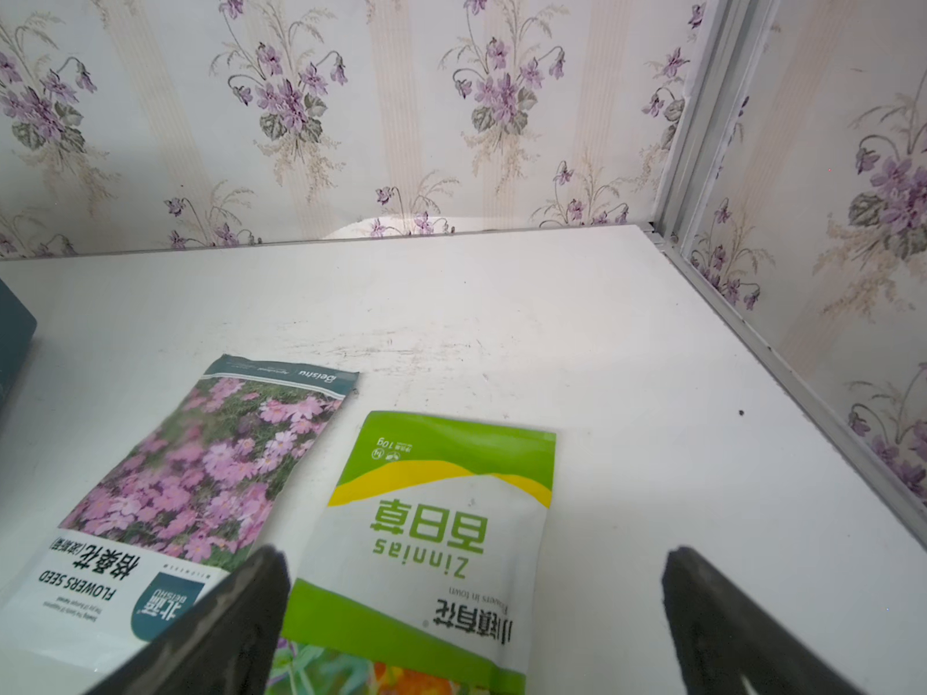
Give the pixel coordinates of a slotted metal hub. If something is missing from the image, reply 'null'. null
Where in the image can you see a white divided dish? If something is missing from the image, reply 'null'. null
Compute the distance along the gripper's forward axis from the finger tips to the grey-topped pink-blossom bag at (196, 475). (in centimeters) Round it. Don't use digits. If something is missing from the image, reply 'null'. ten centimetres
